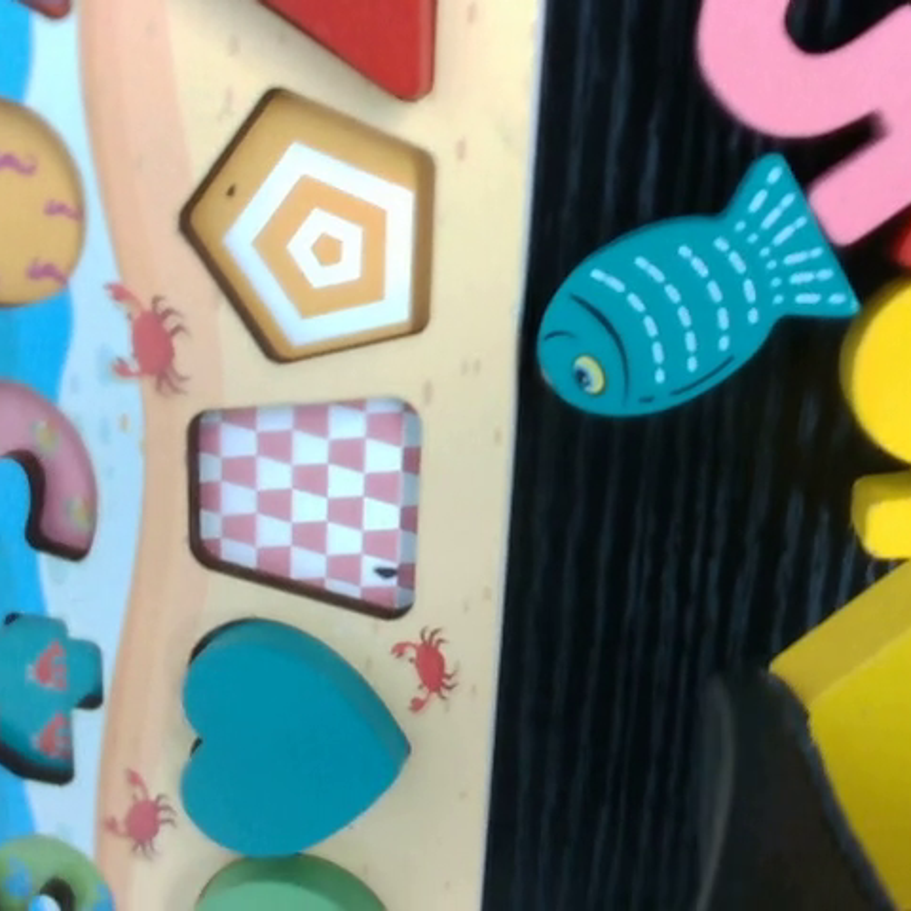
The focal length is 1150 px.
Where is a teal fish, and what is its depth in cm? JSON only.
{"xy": [687, 302], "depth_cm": 14.7}
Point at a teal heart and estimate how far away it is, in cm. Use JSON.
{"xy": [287, 731], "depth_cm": 17.4}
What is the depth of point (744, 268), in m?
0.145
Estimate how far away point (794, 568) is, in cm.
16.6
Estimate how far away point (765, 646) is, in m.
0.170
